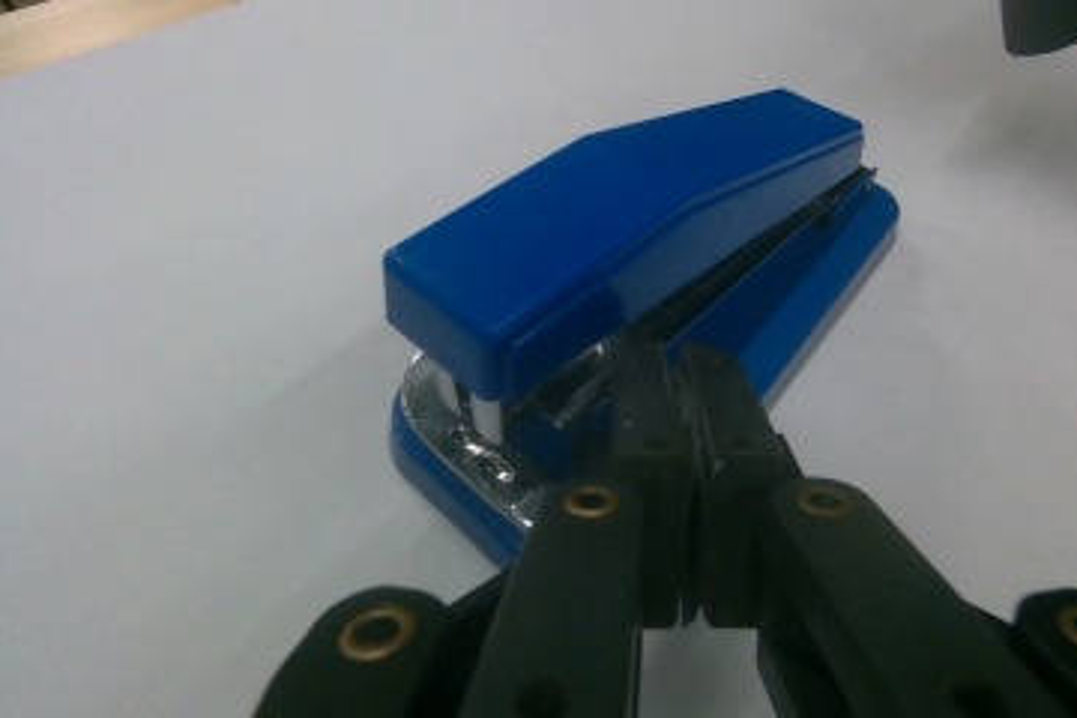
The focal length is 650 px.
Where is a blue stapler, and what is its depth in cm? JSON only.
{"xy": [698, 228], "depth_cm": 10.2}
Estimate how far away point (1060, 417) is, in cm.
14.2
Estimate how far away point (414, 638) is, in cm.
5.5
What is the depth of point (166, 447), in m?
0.13
